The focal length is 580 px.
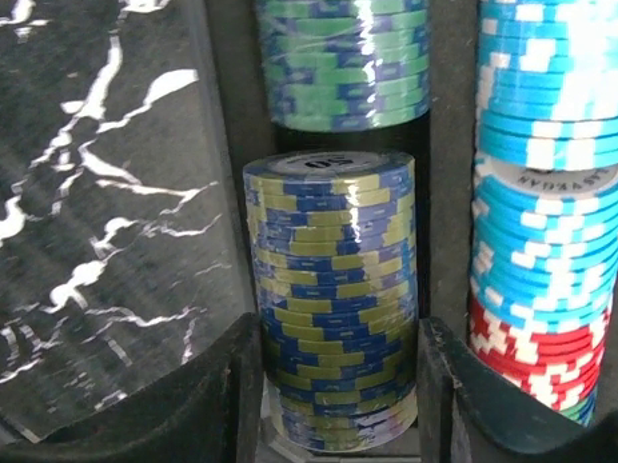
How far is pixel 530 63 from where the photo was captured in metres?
0.120

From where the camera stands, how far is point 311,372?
0.134 metres

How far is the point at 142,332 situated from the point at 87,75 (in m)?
0.104

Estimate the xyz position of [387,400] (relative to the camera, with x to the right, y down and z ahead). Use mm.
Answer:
(19, 41, 137)

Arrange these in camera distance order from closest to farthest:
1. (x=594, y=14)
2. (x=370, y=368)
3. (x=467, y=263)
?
1. (x=594, y=14)
2. (x=370, y=368)
3. (x=467, y=263)

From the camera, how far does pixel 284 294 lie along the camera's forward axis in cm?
13.0

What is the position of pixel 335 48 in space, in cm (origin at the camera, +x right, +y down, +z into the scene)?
(0.6, -3.8, 12.3)

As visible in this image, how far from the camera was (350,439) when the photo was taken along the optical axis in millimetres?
138

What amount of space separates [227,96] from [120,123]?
7.6 cm

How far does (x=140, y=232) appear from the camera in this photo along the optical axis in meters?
0.227

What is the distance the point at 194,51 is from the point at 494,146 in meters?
0.108

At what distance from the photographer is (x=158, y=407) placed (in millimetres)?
87

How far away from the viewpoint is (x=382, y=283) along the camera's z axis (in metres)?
0.127

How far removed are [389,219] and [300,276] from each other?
23 millimetres

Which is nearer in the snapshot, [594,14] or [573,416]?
[594,14]

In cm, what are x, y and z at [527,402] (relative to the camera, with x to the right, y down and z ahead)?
(3.3, 2.6, 8.4)

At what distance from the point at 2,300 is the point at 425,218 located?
18.5cm

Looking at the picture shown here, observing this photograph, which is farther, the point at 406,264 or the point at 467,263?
the point at 467,263

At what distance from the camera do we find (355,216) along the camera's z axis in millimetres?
120

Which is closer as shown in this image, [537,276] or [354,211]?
[354,211]

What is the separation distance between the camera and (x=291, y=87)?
13.1 cm

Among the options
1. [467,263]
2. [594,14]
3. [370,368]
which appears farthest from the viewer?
[467,263]

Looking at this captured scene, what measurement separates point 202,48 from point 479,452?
4.41 inches
